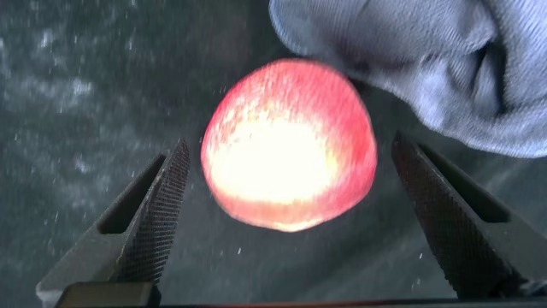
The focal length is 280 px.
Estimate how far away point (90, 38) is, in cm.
11.2
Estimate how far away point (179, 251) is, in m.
0.154
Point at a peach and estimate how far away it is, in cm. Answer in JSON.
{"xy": [289, 143], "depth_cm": 8.1}
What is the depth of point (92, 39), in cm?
11.2
